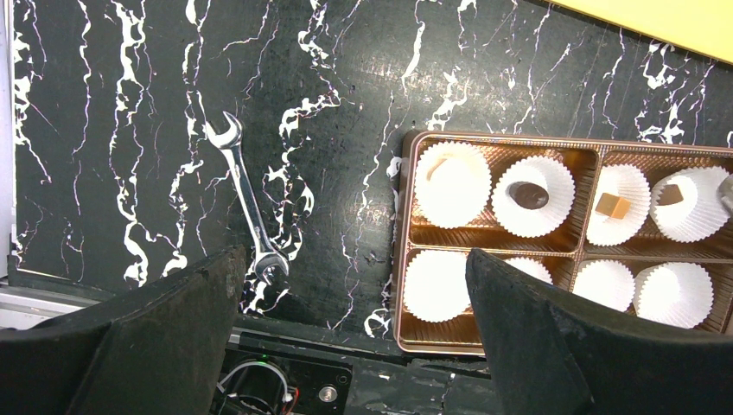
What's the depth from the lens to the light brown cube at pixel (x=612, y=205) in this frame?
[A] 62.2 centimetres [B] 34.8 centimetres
[B] 34.8 centimetres
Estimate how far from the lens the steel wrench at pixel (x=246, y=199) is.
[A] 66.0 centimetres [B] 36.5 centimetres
[B] 36.5 centimetres
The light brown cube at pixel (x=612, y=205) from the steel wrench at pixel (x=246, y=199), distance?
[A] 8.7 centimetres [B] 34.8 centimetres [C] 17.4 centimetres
[B] 34.8 centimetres
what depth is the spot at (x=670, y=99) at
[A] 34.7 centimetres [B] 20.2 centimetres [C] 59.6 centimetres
[A] 34.7 centimetres
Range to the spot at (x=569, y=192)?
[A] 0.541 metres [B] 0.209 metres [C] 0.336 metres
[C] 0.336 metres
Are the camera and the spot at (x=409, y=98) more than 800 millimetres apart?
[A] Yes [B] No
[B] No
